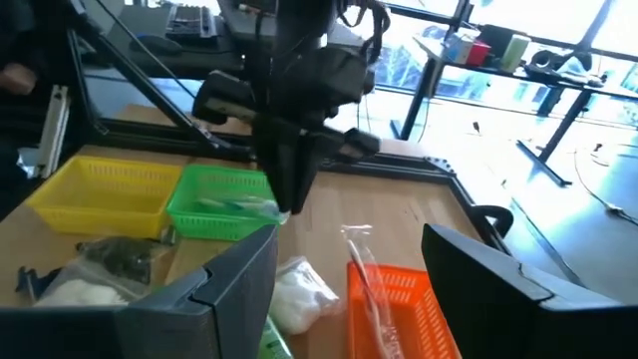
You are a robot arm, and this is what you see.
- How far in front of the tool tip does the orange tray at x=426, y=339 sit along the gripper's axis, ignoring sideways offset?
(1) 0.38 m (2) 0.19 m (3) 0.09 m
- (2) 0.19 m
- The orange tray is the target. How far do I shift sideways and vertically to align?
(1) right: 0.11 m, up: 0.25 m (2) right: 0.11 m, down: 0.25 m (3) left: 0.11 m, up: 0.25 m (4) left: 0.11 m, down: 0.25 m
- (2) right: 0.11 m, down: 0.25 m
